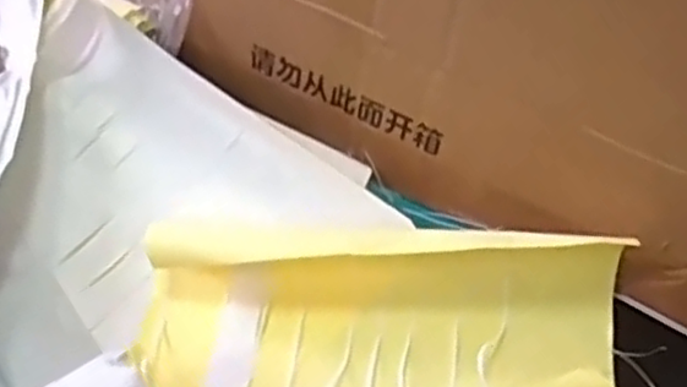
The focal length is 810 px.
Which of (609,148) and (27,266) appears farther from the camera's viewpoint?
(27,266)

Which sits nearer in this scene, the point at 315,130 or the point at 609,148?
the point at 609,148

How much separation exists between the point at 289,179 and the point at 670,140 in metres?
0.227

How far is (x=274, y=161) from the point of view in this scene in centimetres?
51.6

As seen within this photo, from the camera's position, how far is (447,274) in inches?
19.22

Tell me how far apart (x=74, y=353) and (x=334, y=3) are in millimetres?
257

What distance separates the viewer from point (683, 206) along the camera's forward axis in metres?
0.437

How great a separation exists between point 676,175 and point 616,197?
1.50 inches

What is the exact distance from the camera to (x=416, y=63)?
1.602ft

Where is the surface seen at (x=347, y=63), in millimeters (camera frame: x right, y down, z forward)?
(3, -82, 519)

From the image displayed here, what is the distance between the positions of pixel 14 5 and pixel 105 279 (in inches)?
8.04

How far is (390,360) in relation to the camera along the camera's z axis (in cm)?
45.5

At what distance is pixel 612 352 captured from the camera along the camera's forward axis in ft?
1.496

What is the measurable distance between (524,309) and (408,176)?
118mm

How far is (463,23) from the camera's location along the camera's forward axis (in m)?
0.458

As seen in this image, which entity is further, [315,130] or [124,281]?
[315,130]

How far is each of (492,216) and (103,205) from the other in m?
0.245

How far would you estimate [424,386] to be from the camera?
44.2cm

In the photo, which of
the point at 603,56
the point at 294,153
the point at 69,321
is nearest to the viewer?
the point at 603,56

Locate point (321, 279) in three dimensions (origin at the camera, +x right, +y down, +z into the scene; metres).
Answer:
(-0.013, 0.053, 0.493)

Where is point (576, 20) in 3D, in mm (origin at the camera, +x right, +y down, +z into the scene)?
(123, -91, 423)

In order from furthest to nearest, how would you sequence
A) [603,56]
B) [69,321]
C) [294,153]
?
[294,153]
[69,321]
[603,56]

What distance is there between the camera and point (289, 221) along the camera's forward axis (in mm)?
490
